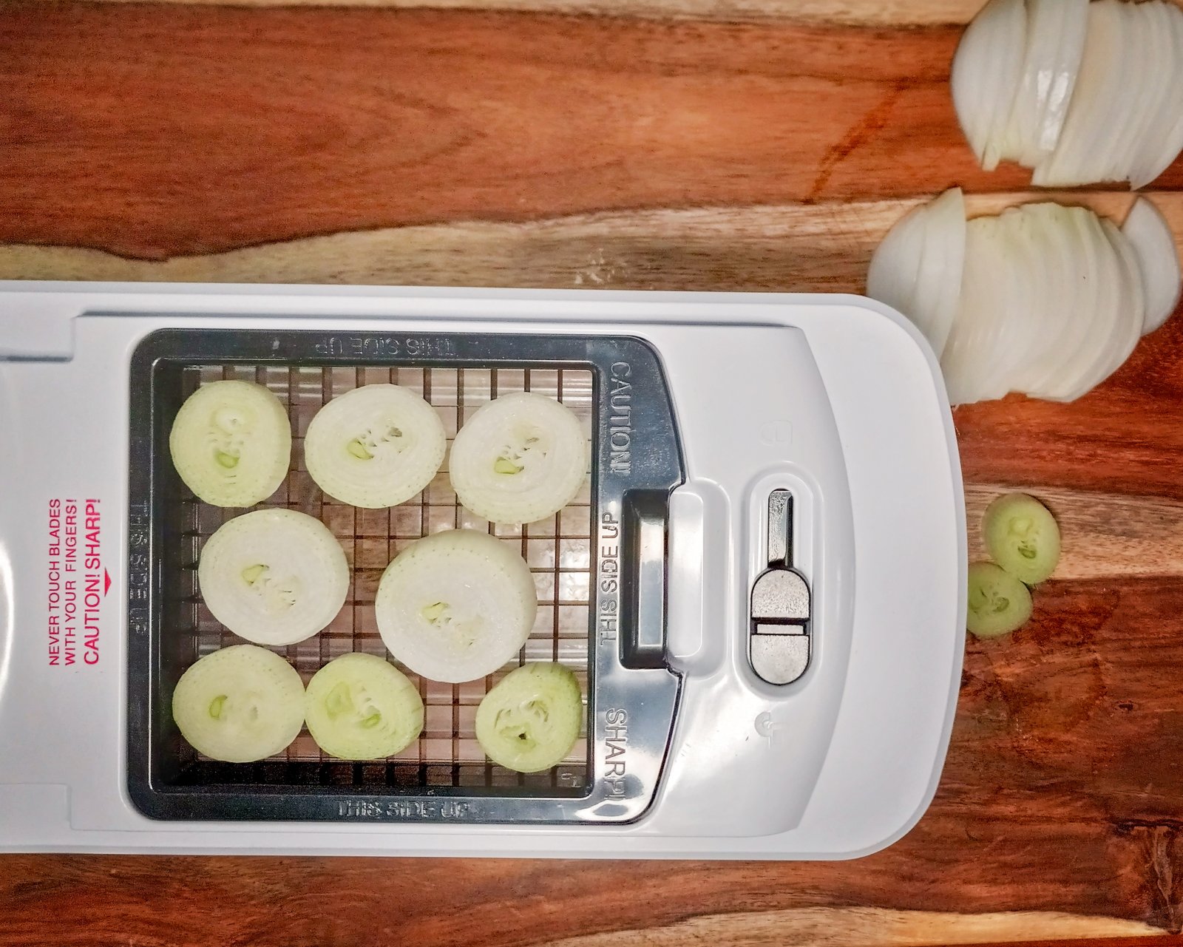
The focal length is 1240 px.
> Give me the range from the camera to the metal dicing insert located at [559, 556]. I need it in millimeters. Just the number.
269
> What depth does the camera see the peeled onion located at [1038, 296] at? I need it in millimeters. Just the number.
280
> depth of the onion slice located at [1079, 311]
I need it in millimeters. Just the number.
280
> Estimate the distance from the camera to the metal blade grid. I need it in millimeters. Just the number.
277
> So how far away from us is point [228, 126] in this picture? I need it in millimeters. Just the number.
282
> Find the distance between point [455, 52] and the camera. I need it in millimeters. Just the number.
282
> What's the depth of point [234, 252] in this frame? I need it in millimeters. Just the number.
283
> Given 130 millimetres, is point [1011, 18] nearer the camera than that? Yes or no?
No.
